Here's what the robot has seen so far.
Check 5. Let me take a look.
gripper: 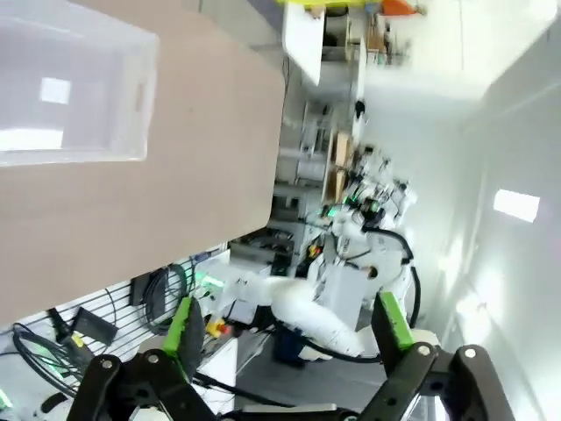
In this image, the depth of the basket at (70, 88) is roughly 1.2 ft.
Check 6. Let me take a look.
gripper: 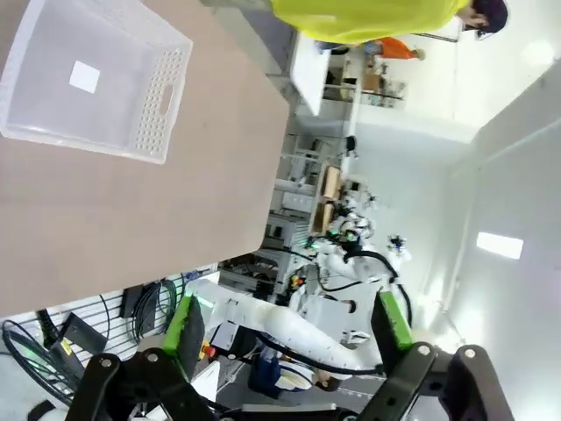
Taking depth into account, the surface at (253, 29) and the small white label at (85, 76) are 8.0 ft apart.
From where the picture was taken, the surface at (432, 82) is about 12.1 ft away.
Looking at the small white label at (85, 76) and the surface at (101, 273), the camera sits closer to the small white label at (85, 76).
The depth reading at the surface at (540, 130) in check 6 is 5.5 ft.
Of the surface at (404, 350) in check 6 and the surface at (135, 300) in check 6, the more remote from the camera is the surface at (135, 300) in check 6.
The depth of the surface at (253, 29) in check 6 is 7.8 ft.
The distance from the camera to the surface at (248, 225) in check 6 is 3.5 ft.
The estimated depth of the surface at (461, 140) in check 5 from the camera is 12.9 ft.
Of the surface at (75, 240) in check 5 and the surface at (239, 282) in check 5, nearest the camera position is the surface at (75, 240) in check 5.
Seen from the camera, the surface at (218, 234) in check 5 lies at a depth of 2.9 ft.
